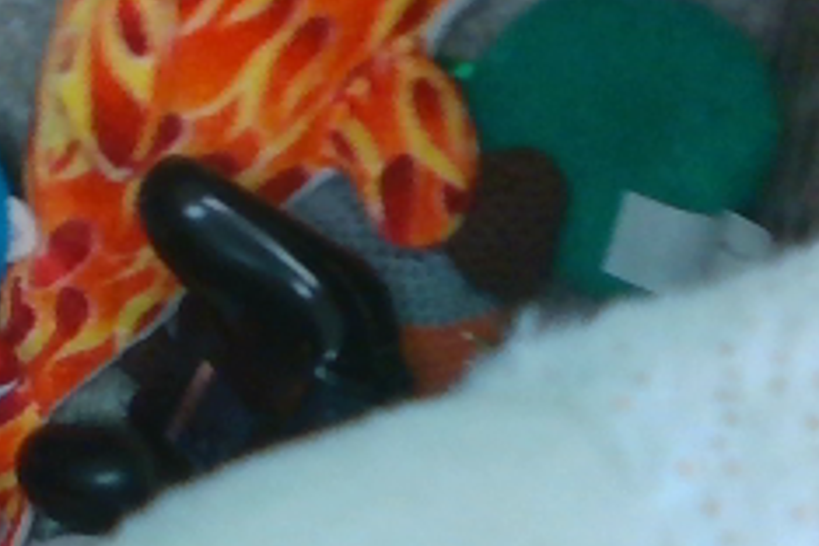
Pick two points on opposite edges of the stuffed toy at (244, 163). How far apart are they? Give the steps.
Actual span ~ 13.1 cm
Endpoints: (41, 93), (448, 234)
Span in pixels = sqrt((448 - 41)**2 + (234 - 93)**2) = 431 px
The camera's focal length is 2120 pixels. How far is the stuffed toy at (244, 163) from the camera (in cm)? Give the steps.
Distance = focal length * actual span / span in pixels = 2120 * 13.1 / 431 = 64.4 cm
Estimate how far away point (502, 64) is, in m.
0.63
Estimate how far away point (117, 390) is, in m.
0.69
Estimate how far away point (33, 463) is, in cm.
66.1
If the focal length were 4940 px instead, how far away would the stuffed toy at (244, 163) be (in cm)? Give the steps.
Distance = focal length * actual span / span in pixels = 4940 * 13.1 / 431 = 150.1 cm
